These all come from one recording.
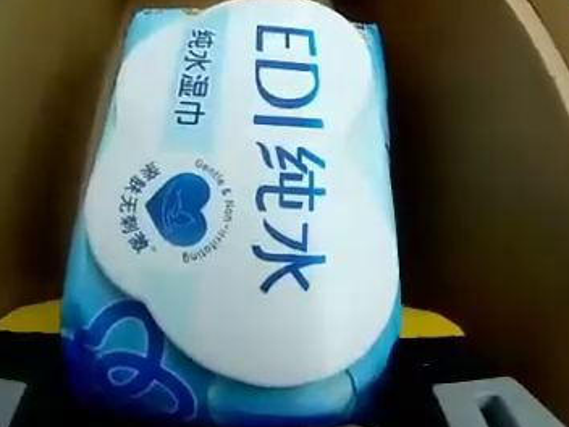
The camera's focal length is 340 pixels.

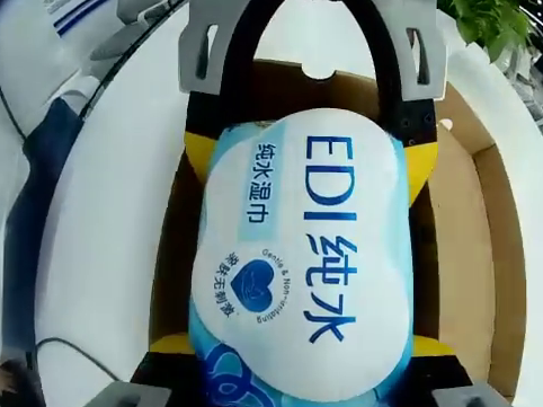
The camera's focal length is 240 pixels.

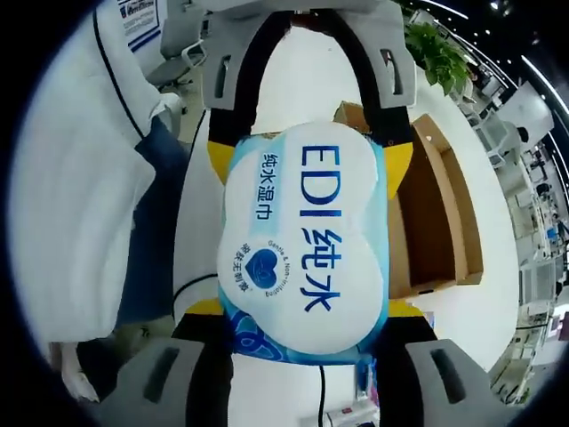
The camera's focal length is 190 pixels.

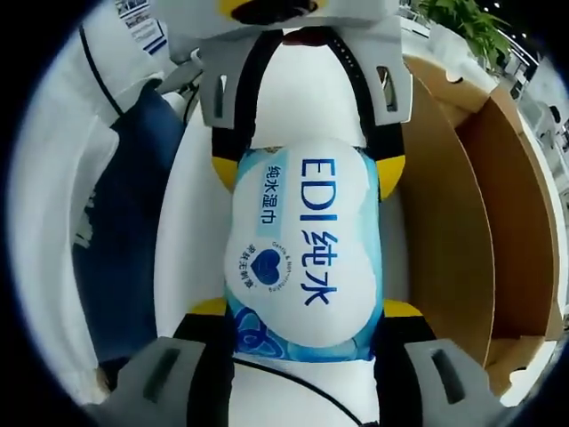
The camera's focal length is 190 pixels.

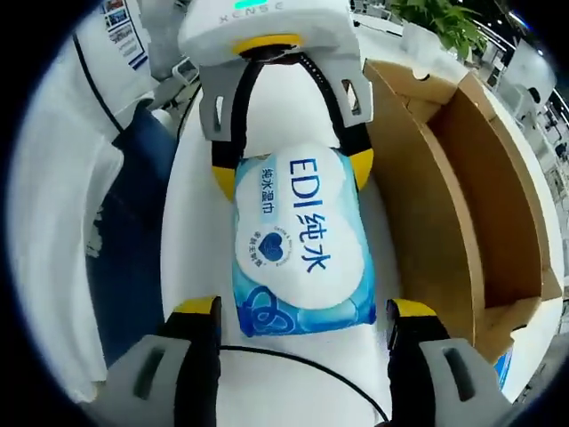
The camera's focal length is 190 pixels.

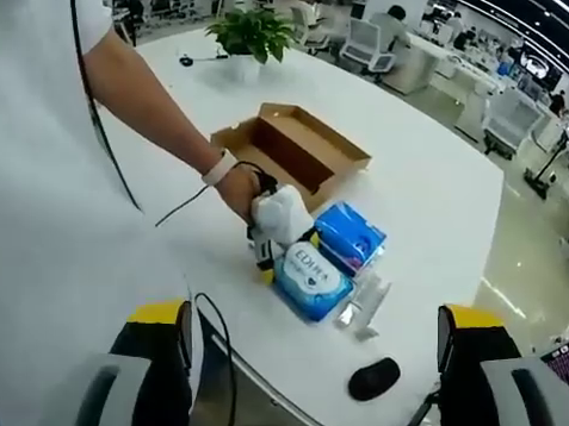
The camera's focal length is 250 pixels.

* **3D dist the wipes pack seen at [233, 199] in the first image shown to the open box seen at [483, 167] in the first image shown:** 83mm.
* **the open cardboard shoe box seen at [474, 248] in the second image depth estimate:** 142mm.
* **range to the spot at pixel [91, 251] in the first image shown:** 69mm.
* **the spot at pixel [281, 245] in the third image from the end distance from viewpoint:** 88mm.
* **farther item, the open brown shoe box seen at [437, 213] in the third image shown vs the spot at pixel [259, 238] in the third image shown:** The open brown shoe box seen at [437, 213] in the third image shown.
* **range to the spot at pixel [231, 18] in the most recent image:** 774mm.
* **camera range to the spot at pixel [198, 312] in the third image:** 77mm.
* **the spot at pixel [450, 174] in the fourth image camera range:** 81mm.
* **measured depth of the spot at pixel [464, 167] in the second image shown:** 180mm.
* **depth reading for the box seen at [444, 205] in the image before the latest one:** 84mm.
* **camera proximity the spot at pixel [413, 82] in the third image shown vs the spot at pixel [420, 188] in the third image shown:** The spot at pixel [413, 82] in the third image shown.
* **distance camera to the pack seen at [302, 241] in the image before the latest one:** 104mm.
